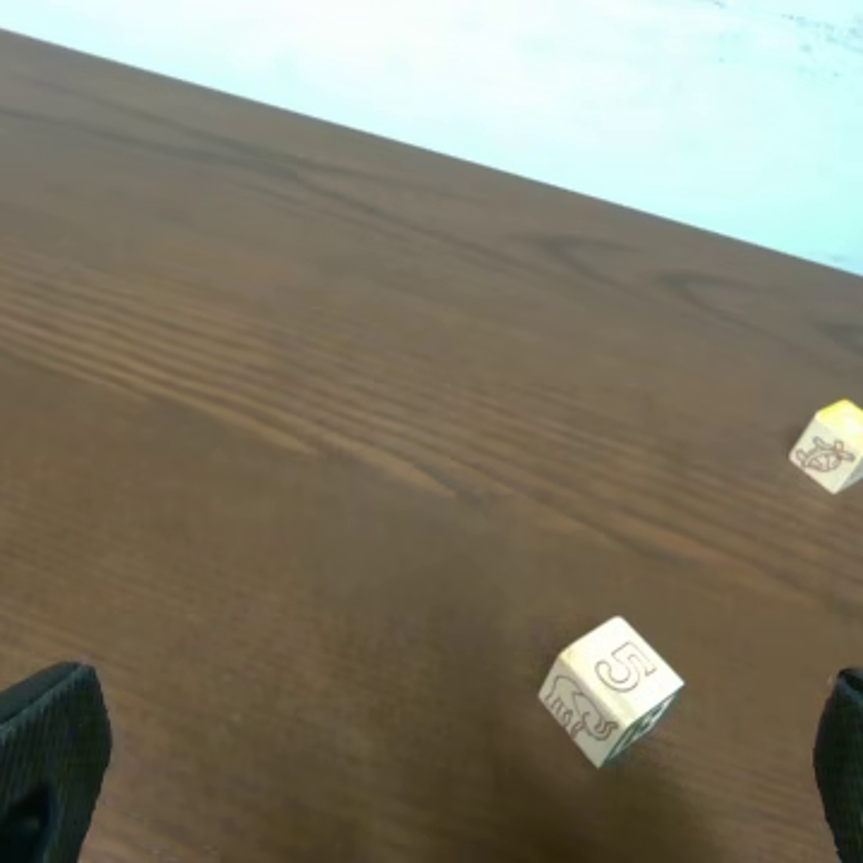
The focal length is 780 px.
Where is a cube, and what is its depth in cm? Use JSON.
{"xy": [607, 693], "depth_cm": 23.6}
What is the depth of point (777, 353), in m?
0.468
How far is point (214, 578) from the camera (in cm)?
27.4
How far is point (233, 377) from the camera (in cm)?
35.4
